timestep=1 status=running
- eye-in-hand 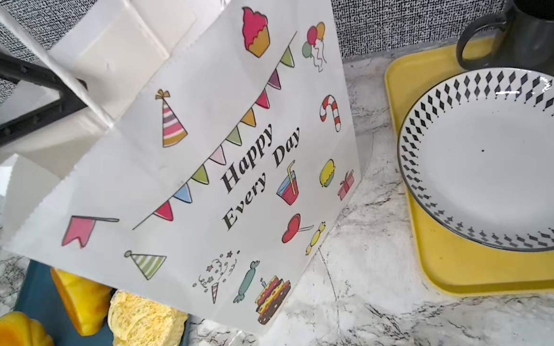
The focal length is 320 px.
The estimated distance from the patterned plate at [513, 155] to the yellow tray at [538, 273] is 12 centimetres.
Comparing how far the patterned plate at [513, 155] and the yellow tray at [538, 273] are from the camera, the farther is the patterned plate.
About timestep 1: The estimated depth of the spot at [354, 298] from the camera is 34 centimetres.
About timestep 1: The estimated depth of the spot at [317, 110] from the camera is 26 centimetres.
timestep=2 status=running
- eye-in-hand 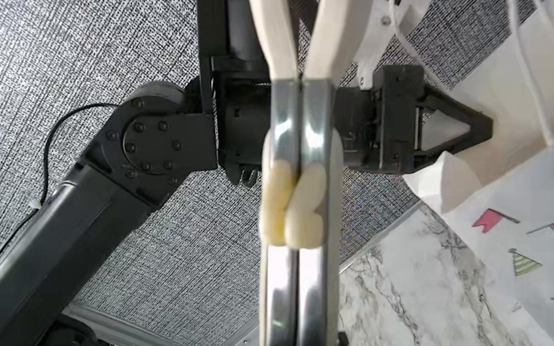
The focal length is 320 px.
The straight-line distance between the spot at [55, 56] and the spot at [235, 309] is 56 centimetres.
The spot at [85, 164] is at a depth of 21 centimetres.
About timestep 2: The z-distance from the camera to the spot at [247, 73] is 21 centimetres.
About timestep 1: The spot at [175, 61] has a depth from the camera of 15 centimetres.
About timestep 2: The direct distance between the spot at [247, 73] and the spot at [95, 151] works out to 11 centimetres.
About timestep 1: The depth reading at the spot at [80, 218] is 15 centimetres.
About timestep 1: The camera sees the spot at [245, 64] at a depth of 18 centimetres.
